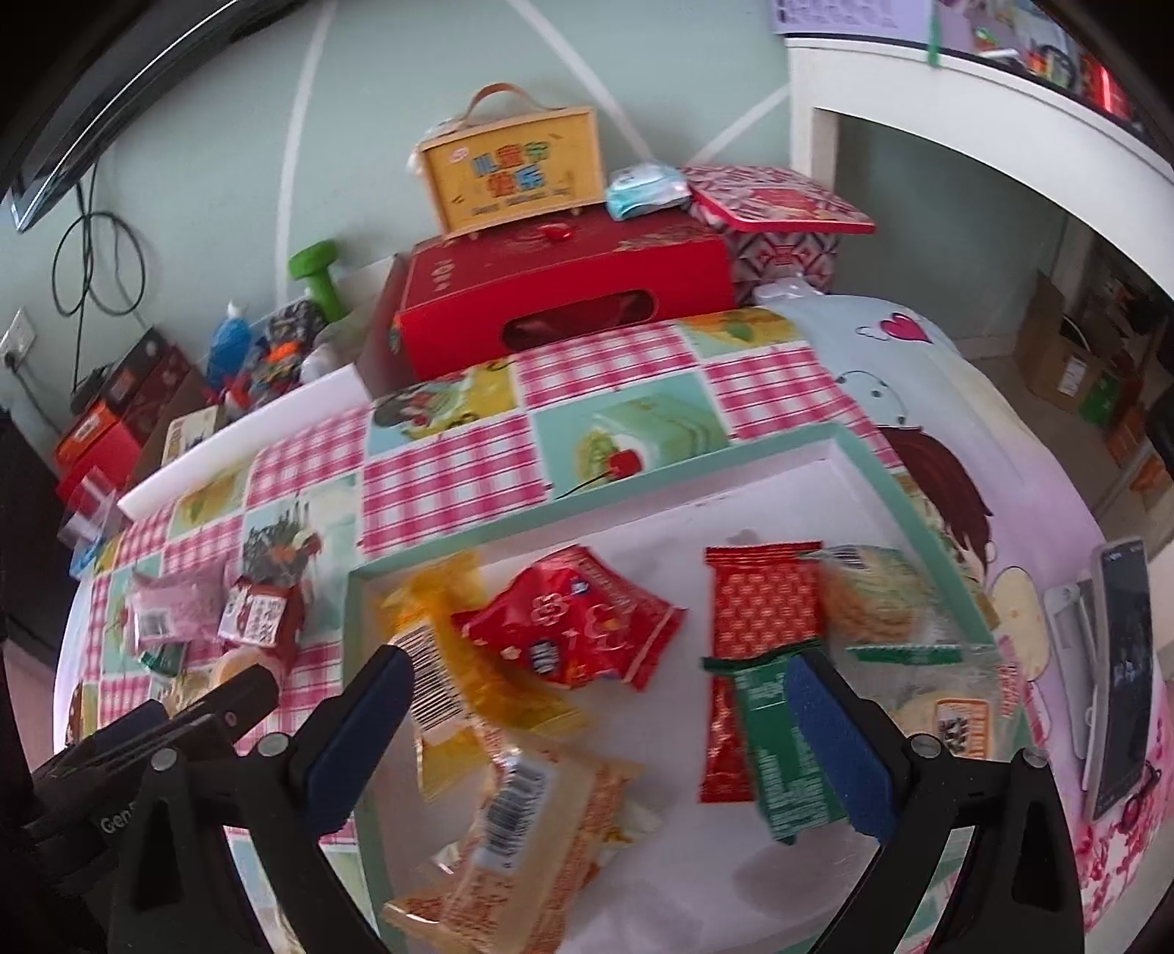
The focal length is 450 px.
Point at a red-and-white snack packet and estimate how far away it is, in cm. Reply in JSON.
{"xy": [569, 621], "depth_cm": 17.5}
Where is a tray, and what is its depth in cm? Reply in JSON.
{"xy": [706, 882], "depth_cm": 13.7}
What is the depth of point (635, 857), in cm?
14.9
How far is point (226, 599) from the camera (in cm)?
23.2
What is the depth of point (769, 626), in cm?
18.7
